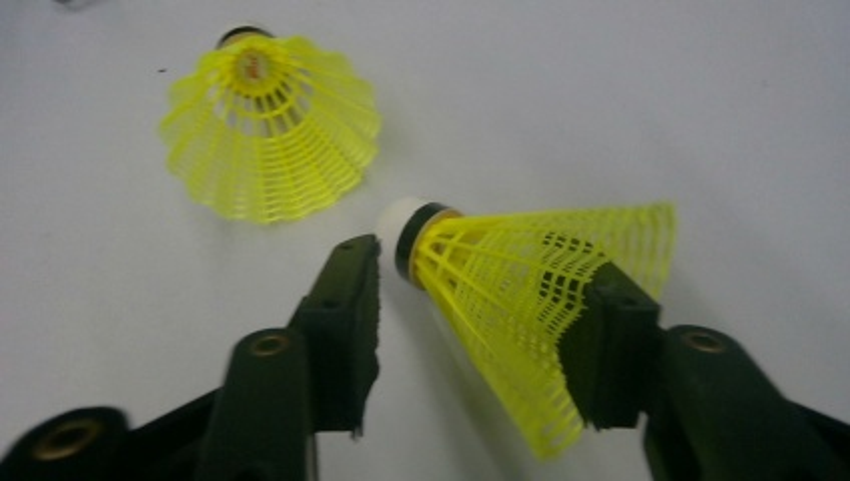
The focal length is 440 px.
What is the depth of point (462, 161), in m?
0.17
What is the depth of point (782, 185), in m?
0.15
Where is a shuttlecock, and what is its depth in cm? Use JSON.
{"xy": [269, 127], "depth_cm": 17.1}
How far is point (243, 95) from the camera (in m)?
0.17
